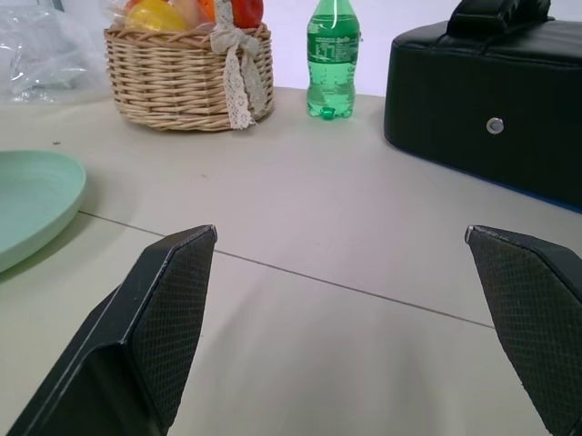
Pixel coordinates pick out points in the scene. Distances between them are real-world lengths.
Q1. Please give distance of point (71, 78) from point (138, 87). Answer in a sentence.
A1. They're about 21.9 centimeters apart.

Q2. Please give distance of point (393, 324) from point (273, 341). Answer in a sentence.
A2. They're about 6.6 centimeters apart.

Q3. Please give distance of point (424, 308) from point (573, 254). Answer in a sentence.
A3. They're about 14.4 centimeters apart.

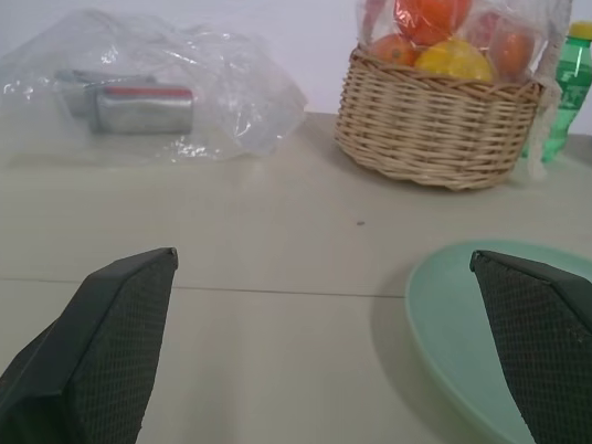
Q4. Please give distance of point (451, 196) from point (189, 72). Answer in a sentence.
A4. They're about 29.8 centimeters apart.

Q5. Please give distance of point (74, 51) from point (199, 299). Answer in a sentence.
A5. They're about 30.8 centimeters apart.

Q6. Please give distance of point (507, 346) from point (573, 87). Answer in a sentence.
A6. They're about 54.3 centimeters apart.

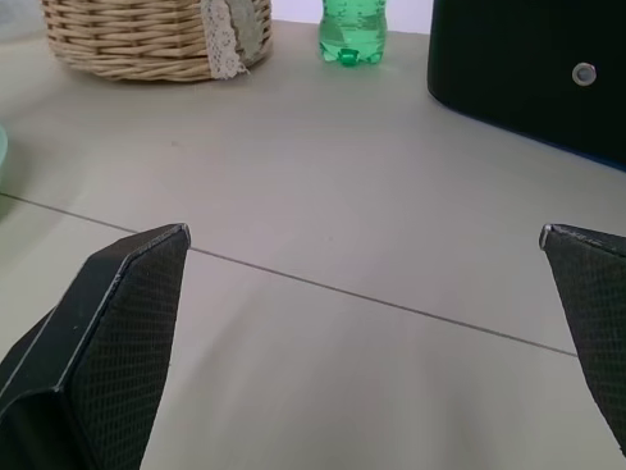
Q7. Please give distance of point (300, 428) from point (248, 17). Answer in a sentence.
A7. They're about 35.2 centimeters apart.

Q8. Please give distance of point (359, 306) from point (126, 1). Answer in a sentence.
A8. They're about 29.6 centimeters apart.

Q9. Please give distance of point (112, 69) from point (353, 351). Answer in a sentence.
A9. They're about 31.6 centimeters apart.

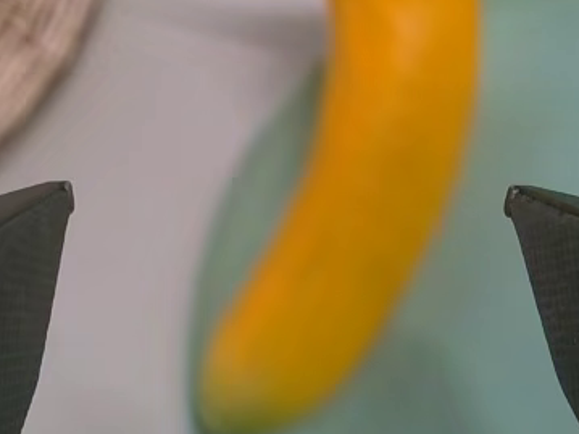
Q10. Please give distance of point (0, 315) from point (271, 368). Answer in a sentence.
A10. They're about 8.7 centimeters apart.

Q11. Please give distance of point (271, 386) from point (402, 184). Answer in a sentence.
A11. They're about 5.5 centimeters apart.

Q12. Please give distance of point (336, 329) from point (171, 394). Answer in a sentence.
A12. They're about 6.2 centimeters apart.

